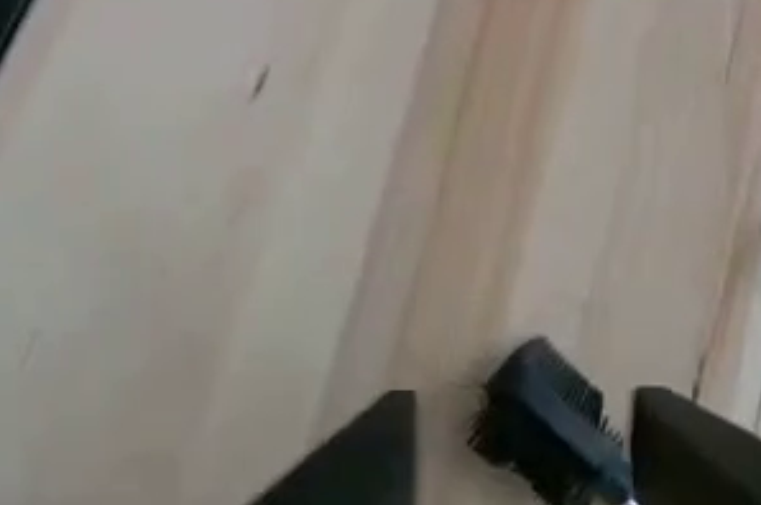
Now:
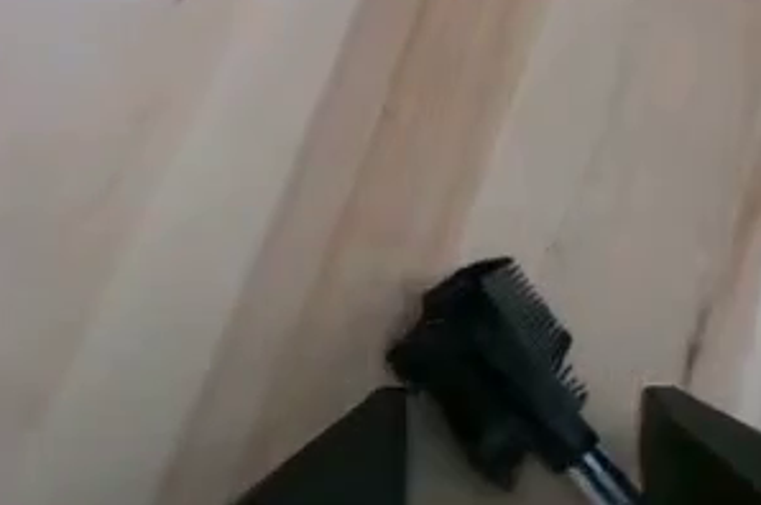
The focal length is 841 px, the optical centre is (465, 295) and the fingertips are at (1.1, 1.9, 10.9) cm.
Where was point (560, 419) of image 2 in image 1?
[614, 470]
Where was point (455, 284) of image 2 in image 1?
[508, 365]
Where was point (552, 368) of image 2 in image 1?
[594, 426]
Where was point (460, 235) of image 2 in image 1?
[511, 303]
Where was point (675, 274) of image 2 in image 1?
[680, 327]
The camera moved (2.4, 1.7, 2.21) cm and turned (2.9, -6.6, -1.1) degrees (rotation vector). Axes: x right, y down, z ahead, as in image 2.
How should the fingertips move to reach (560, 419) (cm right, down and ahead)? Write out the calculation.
Same point in image 1: (614, 470)
Lens distortion: small
Corrected for the turn = (614, 470) rotated by (-2.9, 6.6, 1.1) degrees = (715, 524)
Disparity in x = 715 - 560 = 155 px
Pixels from centre = 715 - 465 = 250 px
Depth = (focal length * move right - pixels from centre * move ahead) / disparity = (841 * 2.4 - 250 * 2.21) / 155 = (2018.4 - 552.5) / 155 = 1465.9 / 155 = 9.5 cm
Right of the camera = (x - centre x) * depth / focal length = (560 - 465) * 9.5 / 841 = 1.1 cm
Down from the camera = (y - centre y) * depth / focal length = (419 - 295) * 9.5 / 841 = 1.4 cm
Offset = (right, down, depth) - fingertips = (1.1, 1.4, 9.5) - (1.1, 1.9, 10.9) = (0.0, -0.5, -1.4) cm
Would closing now pinch that exact spot? yes
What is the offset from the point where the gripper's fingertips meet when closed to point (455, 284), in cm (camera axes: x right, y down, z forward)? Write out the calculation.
Same point in image 1: (508, 365)
Lens distortion: small
Corrected for the turn = (508, 365) rotated by (-2.9, 6.6, 1.1) degrees = (605, 411)
Disparity in x = 605 - 455 = 150 px
Pixels from centre = 605 - 465 = 140 px
Depth = (focal length * move right - pixels from centre * move ahead) / disparity = (841 * 2.4 - 140 * 2.21) / 150 = (2018.4 - 309.4) / 150 = 1709 / 150 = 11.4 cm
Right of the camera = (x - centre x) * depth / focal length = (455 - 465) * 11.4 / 841 = -0.1 cm
Down from the camera = (y - centre y) * depth / focal length = (284 - 295) * 11.4 / 841 = -0.1 cm
Offset = (right, down, depth) - fingertips = (-0.1, -0.1, 11.4) - (1.1, 1.9, 10.9) = (-1.2, -2.0, 0.5) cm
Would closing now pinch that exact spot? maybe
